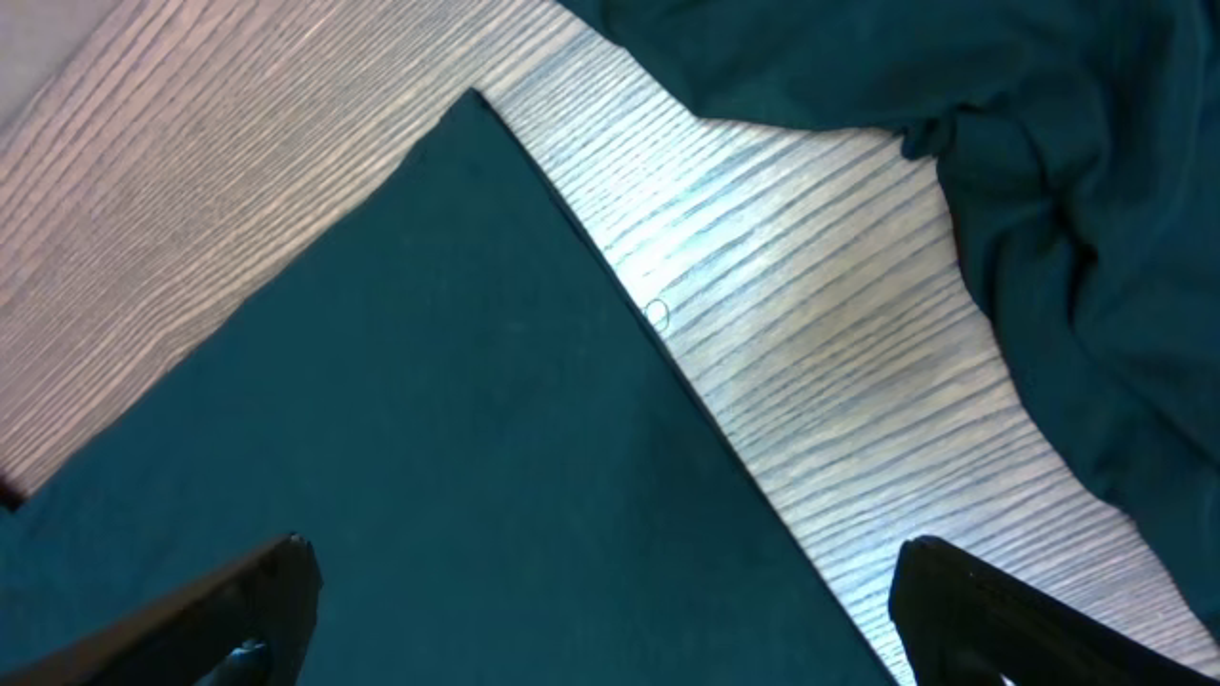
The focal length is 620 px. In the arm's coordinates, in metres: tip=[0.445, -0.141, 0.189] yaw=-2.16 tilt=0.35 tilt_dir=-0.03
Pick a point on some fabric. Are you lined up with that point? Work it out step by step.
Fabric: pixel (1053, 94)
Spot straight below the gripper: (686, 362)
Error right in the picture ≈ 0.132 m
Error up in the picture ≈ 0.107 m
Picture right, in the arm's axes = (cos(yaw), sin(yaw)) = (cos(-2.16), sin(-2.16)) = (-0.556, -0.831)
Picture up, in the arm's axes = (-sin(yaw), cos(yaw)) = (0.831, -0.556)
Move = error right * picture right + error up * picture up = 0.132 * (-0.556, -0.831) + 0.107 * (0.831, -0.556) = (0.016, -0.169) m
New position = tip + move = (0.445, -0.141) + (0.016, -0.169) = (0.461, -0.310) m
Distance to move = sqrt(0.016^2 + (-0.169)^2) = 0.170 m
Lined up (within 0.02 m)? 0.170 >= 0.02, so no
